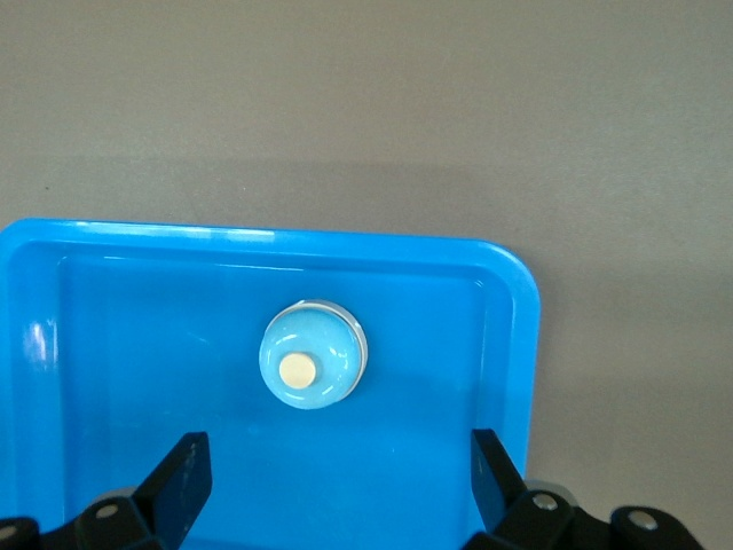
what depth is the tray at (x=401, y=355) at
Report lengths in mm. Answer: about 270 mm
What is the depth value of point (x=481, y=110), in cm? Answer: about 25.3 cm
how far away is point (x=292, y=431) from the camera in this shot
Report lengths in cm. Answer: about 28.5 cm
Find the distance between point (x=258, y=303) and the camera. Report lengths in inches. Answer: about 11.1 in
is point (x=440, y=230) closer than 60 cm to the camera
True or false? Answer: true
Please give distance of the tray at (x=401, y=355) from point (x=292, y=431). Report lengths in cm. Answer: about 8.7 cm
